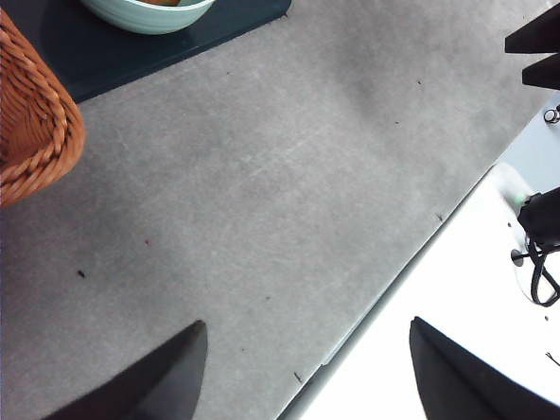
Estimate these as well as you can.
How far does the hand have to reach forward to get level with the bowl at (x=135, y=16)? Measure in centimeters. 21.6 cm
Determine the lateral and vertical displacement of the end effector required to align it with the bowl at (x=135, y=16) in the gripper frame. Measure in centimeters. 11.8 cm left / 10.2 cm up
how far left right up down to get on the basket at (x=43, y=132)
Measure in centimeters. 14.0 cm left / 3.8 cm up
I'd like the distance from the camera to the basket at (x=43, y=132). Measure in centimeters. 22.5 cm
